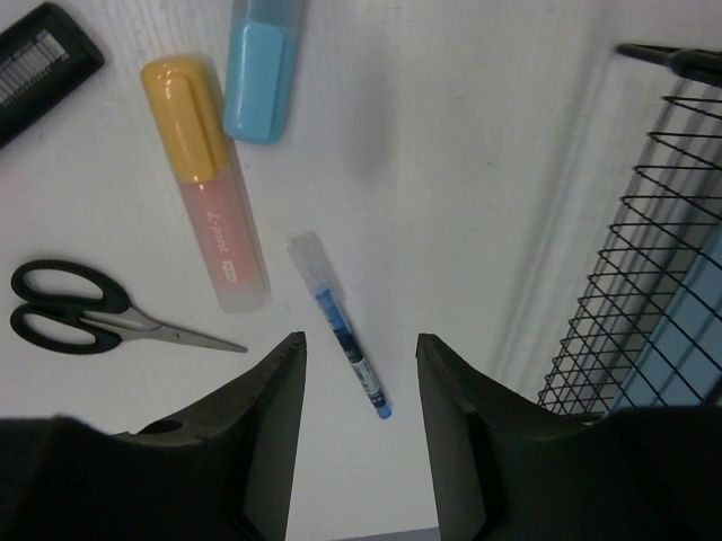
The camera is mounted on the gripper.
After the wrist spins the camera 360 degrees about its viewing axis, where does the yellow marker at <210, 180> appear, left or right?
Left.
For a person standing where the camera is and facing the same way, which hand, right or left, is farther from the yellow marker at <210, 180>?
Right.
